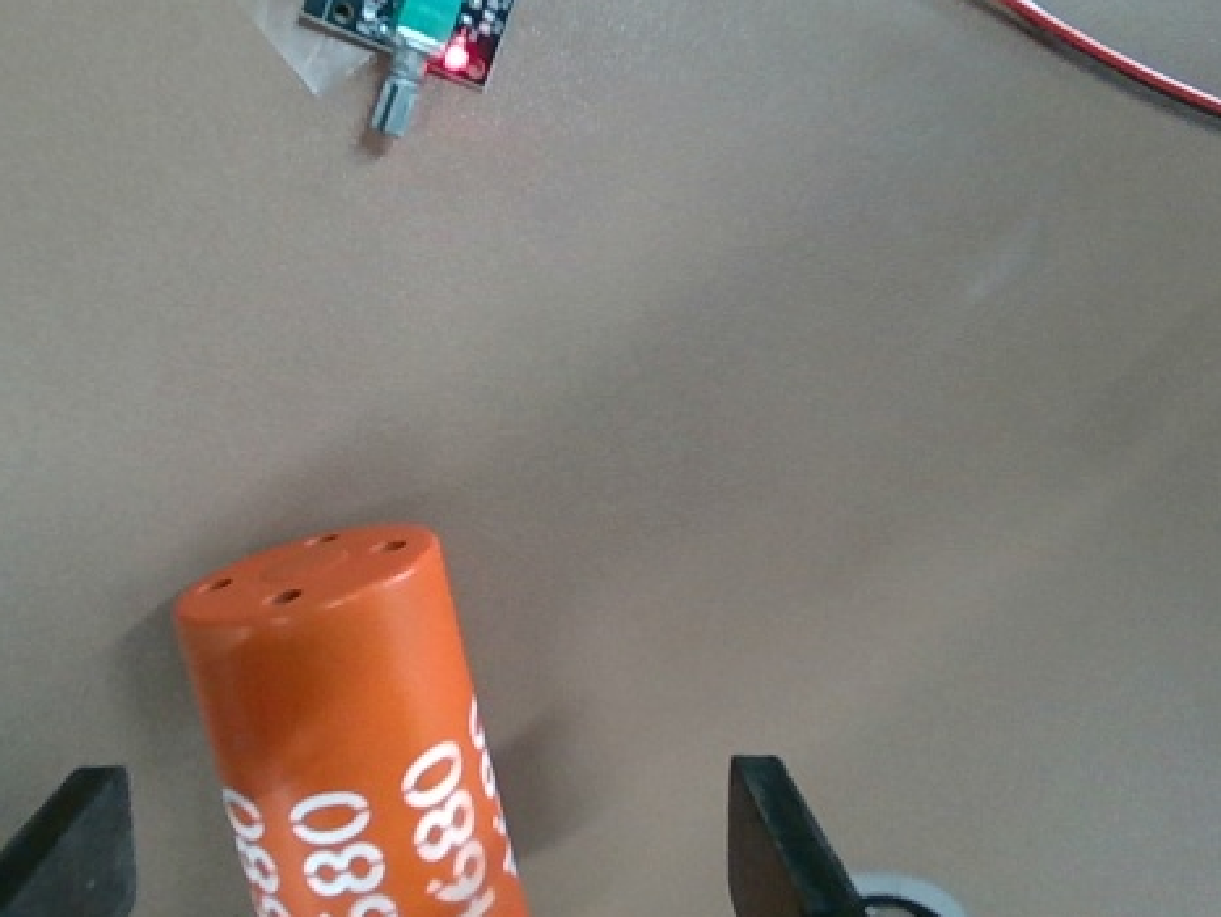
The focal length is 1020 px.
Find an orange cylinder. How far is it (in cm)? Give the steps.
Location: (320, 643)
Endpoints: (227, 819), (487, 757)
Size in the image = sqrt((487 - 227)^2 + (819 - 757)^2) = 267 px
Physical size ≈ 4.2 cm
Distance from the camera = focal length * physical size / size in the image = 1020 * 4.2 / 267 = 16.0 cm
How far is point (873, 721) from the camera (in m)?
0.222
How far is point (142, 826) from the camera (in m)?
0.188
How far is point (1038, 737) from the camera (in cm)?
23.3
